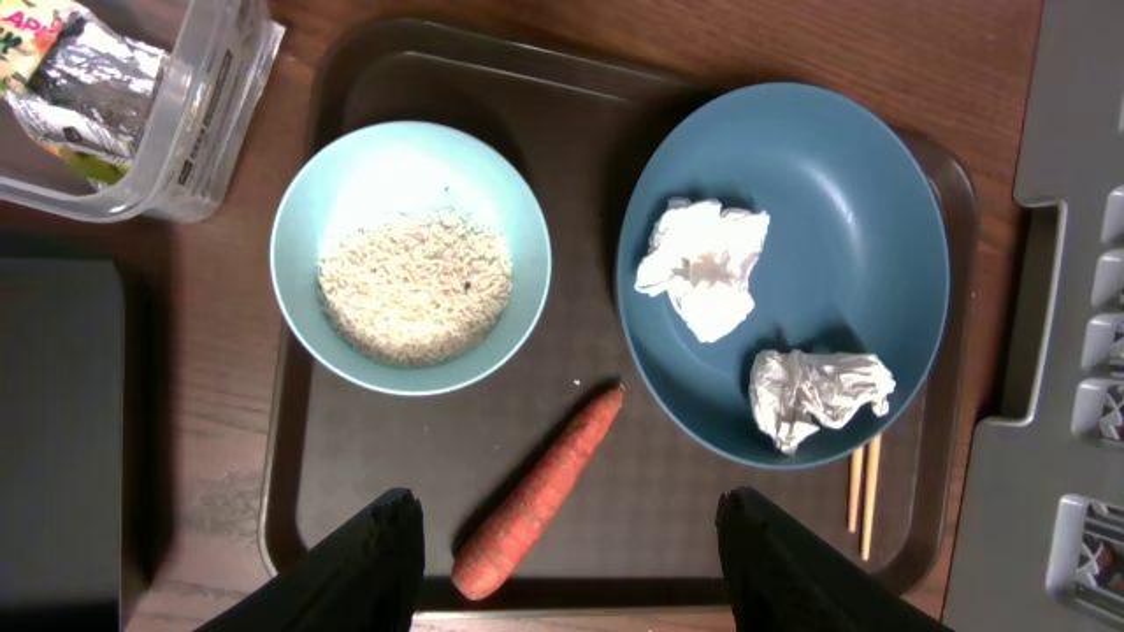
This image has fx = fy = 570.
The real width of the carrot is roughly 2.1 cm.
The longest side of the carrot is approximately 12.6 cm.
